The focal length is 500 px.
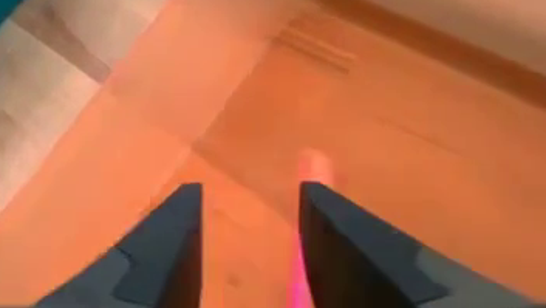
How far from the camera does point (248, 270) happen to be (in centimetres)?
21.0

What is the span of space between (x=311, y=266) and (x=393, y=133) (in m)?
0.128

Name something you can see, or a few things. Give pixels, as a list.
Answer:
- salmon-pink stick (299, 287)

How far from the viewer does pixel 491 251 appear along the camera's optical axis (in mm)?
195

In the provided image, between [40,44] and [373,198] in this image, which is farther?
[40,44]

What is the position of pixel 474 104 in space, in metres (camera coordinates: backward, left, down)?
(-0.214, -0.081, -0.021)

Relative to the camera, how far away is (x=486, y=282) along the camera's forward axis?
0.071 metres

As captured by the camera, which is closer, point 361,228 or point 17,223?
point 361,228

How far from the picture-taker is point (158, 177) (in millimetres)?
227

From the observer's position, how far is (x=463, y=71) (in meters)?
0.218

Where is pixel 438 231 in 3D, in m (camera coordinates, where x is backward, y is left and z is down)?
(-0.201, -0.061, 0.029)

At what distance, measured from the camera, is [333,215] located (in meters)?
0.090

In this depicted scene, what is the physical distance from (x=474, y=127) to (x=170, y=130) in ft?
0.410

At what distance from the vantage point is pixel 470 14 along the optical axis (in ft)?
0.622

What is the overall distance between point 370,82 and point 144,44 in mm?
101

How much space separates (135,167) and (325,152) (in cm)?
8.2

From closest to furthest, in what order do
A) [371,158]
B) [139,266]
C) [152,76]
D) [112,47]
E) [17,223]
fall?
1. [139,266]
2. [17,223]
3. [152,76]
4. [371,158]
5. [112,47]

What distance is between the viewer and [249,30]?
8.96 inches
